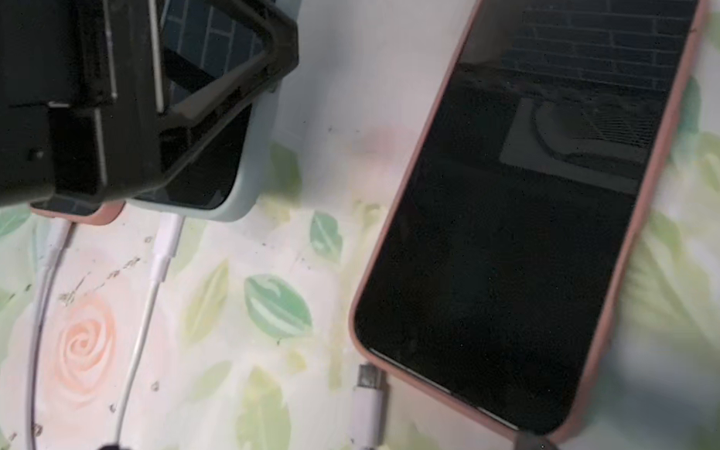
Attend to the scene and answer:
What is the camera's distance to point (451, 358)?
16.8 centimetres

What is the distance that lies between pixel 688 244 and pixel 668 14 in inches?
2.75

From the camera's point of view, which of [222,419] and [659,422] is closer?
[659,422]

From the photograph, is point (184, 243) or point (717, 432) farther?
point (184, 243)

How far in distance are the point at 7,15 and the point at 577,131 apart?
6.33 inches

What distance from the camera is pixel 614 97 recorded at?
17.3 centimetres

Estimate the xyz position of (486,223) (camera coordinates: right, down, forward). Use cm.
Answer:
(4.0, -0.2, 17.7)

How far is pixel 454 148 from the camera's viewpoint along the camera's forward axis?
0.619 feet

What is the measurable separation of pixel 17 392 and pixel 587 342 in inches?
9.87

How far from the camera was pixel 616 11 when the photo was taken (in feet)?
0.592

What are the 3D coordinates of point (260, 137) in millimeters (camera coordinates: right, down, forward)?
(-35, -28, 174)

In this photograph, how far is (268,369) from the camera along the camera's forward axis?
0.199 m

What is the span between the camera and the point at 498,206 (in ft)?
0.580

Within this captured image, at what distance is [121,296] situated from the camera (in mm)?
240

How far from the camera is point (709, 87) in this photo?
171 millimetres

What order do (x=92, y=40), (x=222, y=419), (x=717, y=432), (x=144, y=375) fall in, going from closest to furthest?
(x=92, y=40)
(x=717, y=432)
(x=222, y=419)
(x=144, y=375)

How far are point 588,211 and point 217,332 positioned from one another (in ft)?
0.466

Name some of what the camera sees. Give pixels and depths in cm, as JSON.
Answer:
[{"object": "pink-cased phone", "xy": [531, 198], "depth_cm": 17.3}]
